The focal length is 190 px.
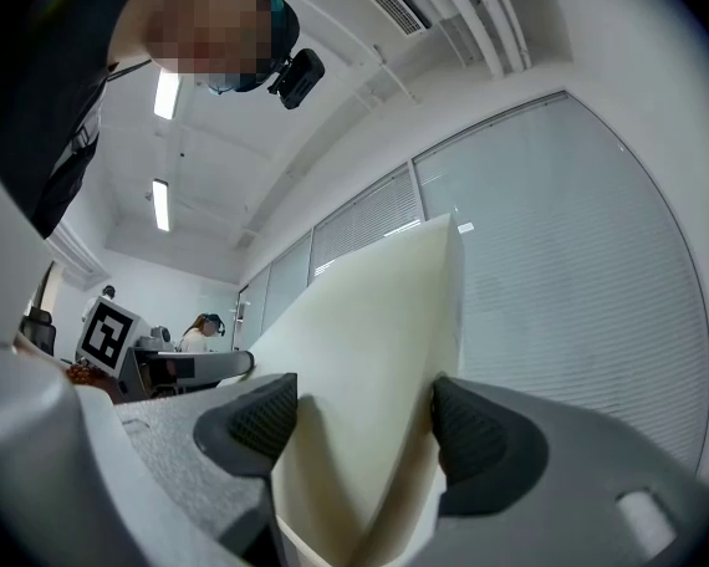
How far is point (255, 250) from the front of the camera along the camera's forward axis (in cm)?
364.7

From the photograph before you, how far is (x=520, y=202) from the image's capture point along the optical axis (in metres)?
0.594

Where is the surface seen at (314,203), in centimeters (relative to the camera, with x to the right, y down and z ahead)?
(-46.6, -92.7, 205.9)

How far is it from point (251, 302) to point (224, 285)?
5.875ft

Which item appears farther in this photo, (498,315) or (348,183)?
(348,183)

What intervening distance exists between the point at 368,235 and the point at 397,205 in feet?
0.884

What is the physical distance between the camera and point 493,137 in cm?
71.7

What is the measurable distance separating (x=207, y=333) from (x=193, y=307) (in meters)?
2.703

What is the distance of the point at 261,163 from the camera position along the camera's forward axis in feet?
7.643

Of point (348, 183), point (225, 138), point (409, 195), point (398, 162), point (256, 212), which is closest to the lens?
point (409, 195)

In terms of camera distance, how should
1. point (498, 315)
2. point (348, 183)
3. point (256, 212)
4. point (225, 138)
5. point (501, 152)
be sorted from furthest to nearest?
point (256, 212) → point (225, 138) → point (348, 183) → point (501, 152) → point (498, 315)

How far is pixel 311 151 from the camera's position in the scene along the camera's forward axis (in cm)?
228.4

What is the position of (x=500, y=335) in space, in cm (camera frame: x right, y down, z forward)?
(52.7, 18.4, 56.3)

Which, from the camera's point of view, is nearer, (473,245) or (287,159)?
(473,245)

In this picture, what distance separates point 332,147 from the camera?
2.238 metres

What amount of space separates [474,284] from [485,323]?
16.5 cm

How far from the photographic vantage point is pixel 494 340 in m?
0.575

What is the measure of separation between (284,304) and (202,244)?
151.42 inches

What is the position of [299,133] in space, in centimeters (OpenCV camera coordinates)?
(-66.5, -180.0, 187.6)

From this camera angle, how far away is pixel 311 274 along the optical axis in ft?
5.415

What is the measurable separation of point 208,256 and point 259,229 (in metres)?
1.571

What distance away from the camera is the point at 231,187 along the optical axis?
2.659 metres

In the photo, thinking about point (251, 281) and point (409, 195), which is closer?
point (409, 195)
